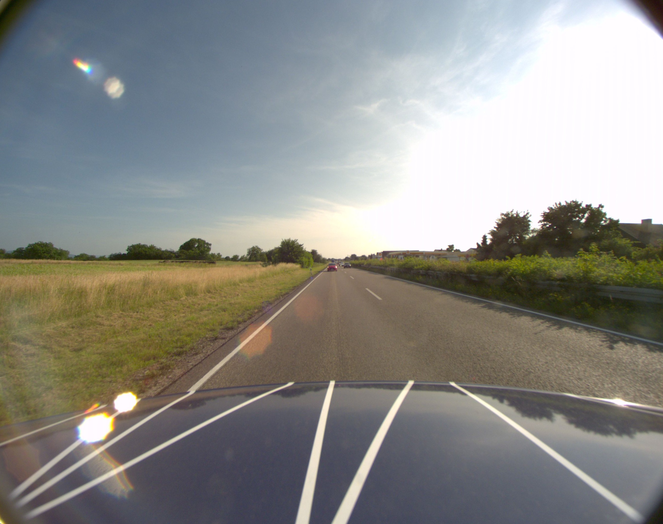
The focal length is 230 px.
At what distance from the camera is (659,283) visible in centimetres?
534

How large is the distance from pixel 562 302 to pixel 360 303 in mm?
6160

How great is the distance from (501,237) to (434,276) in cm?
2724

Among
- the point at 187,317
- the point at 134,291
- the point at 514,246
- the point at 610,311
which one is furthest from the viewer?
the point at 514,246

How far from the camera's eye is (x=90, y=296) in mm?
8348

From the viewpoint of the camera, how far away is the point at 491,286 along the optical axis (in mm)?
9740

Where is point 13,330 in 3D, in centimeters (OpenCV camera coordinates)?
(-794, 164, 580)

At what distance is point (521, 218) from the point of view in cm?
3276

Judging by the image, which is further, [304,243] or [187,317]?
[304,243]

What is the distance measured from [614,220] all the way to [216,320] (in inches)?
1441

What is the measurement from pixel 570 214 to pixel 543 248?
4.44 metres

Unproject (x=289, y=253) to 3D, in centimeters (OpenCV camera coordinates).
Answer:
(-1007, -256, 5438)

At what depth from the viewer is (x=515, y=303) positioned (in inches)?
316

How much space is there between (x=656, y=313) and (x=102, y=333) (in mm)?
12807

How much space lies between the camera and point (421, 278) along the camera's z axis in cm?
1752

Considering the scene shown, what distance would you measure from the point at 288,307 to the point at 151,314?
4657 mm

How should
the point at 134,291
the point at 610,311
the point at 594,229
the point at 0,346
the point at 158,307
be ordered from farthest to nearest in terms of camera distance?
1. the point at 594,229
2. the point at 134,291
3. the point at 158,307
4. the point at 610,311
5. the point at 0,346

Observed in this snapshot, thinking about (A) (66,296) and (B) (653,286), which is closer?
(B) (653,286)

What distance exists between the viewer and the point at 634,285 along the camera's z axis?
5.19 m

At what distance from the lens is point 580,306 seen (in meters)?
6.22

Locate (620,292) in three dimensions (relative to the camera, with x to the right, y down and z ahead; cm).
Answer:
(672, 64, 543)

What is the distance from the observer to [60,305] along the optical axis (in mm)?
7351

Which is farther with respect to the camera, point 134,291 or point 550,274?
point 134,291
